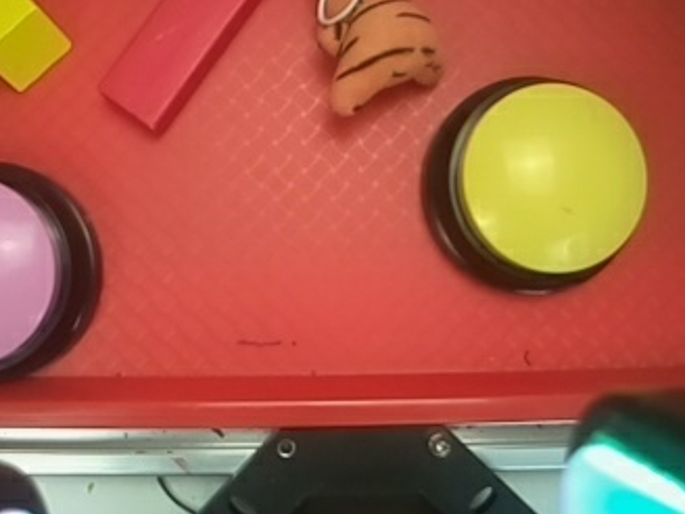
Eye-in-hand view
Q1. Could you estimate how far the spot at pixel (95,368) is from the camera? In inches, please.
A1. Approximately 10.8 in.

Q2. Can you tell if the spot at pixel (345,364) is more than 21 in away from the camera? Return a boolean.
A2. False

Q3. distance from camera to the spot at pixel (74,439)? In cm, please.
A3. Approximately 27.2 cm.

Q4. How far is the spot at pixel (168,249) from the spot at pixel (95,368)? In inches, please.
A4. Around 2.2 in, point to point.

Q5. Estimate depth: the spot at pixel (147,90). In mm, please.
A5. It's 266 mm away.

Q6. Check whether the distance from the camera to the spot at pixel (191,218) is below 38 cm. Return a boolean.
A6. True

